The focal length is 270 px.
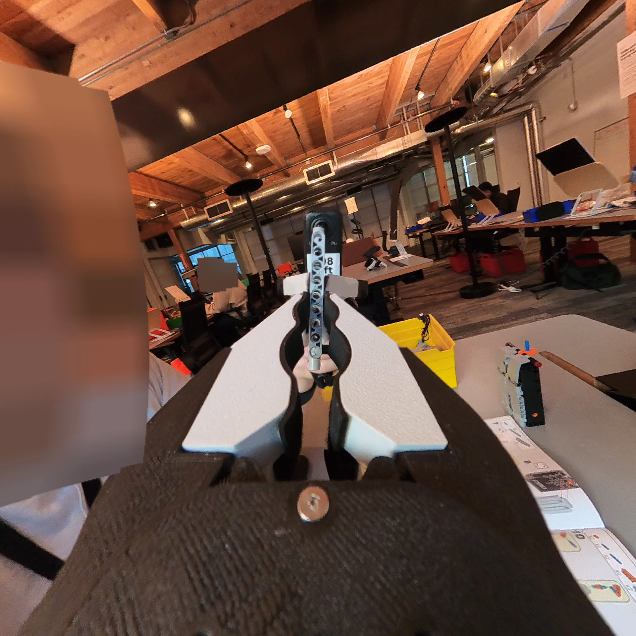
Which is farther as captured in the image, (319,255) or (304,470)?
(304,470)

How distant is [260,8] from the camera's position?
7.382ft

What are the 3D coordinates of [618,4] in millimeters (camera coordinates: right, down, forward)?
(4190, -4370, 3719)

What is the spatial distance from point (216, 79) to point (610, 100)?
6.041m

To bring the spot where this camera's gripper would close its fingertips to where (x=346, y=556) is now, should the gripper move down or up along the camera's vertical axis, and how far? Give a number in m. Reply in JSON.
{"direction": "down", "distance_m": 0.052}

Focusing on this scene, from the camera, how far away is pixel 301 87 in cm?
237.9

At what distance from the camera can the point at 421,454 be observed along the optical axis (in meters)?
0.062

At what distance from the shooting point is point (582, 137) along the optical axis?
4.836m

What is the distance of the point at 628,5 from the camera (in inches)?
84.17

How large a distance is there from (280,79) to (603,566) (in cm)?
323.2

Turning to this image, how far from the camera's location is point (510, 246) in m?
3.607

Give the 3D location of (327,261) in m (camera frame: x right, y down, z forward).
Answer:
(0.011, -0.067, 0.316)

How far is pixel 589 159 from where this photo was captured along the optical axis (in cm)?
173.1

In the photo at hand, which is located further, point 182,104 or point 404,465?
point 182,104

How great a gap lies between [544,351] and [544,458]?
32.5 cm

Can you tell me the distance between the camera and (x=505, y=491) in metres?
0.056

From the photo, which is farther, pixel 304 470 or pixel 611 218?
pixel 611 218

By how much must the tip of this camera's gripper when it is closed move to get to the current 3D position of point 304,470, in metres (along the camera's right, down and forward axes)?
(-0.021, 0.270, 0.297)

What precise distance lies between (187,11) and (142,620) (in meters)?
3.667

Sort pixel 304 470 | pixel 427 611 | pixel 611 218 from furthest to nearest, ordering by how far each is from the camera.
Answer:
pixel 611 218 → pixel 304 470 → pixel 427 611

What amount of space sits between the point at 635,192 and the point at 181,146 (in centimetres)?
361.5

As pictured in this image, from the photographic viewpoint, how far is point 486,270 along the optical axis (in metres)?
3.623

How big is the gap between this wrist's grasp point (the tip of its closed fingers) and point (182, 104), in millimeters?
3350

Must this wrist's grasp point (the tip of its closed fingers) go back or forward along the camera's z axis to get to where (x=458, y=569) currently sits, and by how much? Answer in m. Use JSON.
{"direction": "back", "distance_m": 0.111}

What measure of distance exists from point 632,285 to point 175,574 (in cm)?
343.1

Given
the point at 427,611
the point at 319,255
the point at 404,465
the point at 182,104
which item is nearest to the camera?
the point at 427,611

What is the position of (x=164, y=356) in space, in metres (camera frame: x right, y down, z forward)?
(-1.525, 0.384, 2.656)
